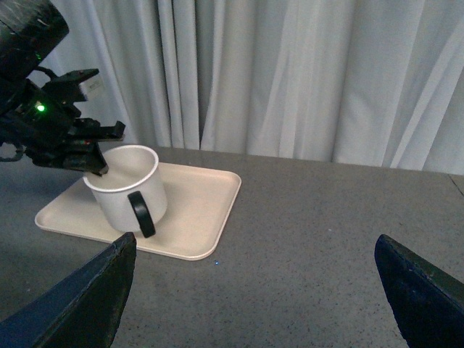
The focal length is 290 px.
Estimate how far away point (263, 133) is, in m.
0.595
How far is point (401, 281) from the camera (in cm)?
8.5
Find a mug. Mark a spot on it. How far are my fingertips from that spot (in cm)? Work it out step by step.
Where the fingertips would meet: at (254, 242), depth ≈ 10.0 cm
Mug: at (129, 193), depth ≈ 35.9 cm
Forward = object depth - fingertip depth = 35.9 - 10.0 = 25.9 cm
Right of the fingertips ≈ -13.6 cm
Down from the fingertips ≈ -0.2 cm
Straight-line distance = √(forward² + right² + down²) = √(25.9² + (-13.6)² + (-0.2)²) = 29.3 cm
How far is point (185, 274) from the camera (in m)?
0.375
